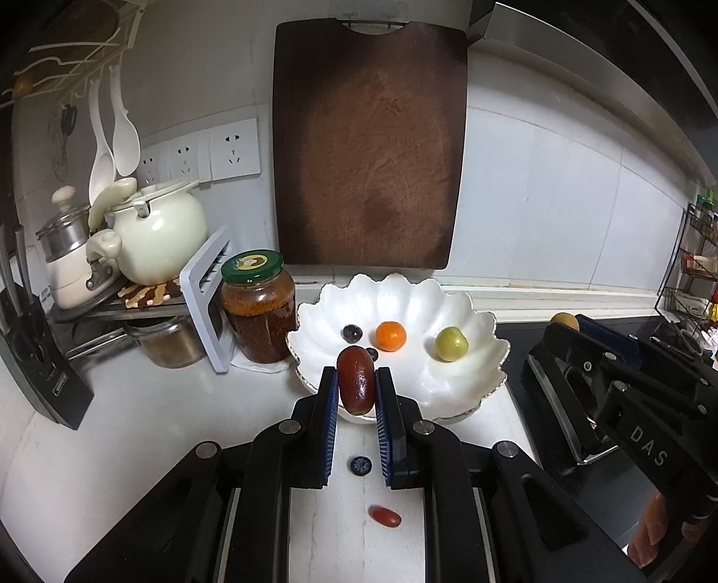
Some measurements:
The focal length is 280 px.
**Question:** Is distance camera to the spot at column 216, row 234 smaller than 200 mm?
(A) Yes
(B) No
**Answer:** (B) No

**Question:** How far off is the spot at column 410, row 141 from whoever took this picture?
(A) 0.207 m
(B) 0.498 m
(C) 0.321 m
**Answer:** (C) 0.321 m

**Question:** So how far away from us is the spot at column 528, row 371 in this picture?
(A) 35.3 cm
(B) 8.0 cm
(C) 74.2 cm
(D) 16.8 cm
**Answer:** (A) 35.3 cm

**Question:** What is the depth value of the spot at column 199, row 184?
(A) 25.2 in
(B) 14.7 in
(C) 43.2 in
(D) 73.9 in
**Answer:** (B) 14.7 in

